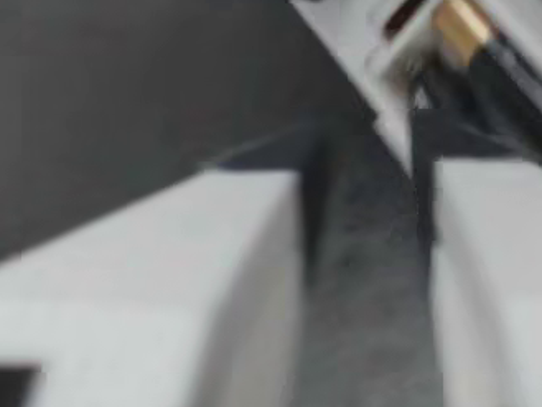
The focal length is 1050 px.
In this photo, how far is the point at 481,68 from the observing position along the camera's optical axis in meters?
0.23

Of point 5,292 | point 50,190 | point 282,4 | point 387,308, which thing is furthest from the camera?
point 50,190

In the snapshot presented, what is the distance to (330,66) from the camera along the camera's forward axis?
288 millimetres

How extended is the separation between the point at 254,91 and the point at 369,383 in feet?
0.30

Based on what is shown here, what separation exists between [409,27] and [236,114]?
3.18 inches

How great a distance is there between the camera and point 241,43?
0.31 metres

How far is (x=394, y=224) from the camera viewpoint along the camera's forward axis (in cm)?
26.7

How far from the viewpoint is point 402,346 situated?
26.1cm

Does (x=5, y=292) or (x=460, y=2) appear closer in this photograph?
(x=5, y=292)

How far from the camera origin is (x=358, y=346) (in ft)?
0.89

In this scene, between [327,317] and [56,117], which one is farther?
[56,117]

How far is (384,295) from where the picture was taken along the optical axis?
10.48 inches

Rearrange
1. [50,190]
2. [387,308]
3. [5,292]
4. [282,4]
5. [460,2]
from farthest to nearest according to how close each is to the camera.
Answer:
[50,190] → [282,4] → [387,308] → [460,2] → [5,292]

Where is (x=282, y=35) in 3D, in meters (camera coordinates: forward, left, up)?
(0.302, -0.003, 0.049)

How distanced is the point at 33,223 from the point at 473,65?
19.1cm

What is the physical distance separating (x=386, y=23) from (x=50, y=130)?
16.1 cm

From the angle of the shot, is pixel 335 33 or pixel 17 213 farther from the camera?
pixel 17 213

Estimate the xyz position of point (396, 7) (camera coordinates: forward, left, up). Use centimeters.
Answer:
(24.5, -2.9, 4.6)

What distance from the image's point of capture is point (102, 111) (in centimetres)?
35.0

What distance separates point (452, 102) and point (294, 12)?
0.08 metres

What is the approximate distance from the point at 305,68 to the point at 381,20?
0.05 meters

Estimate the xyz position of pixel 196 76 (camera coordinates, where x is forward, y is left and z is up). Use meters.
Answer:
(0.323, 0.023, 0.039)

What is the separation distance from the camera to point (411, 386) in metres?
0.26
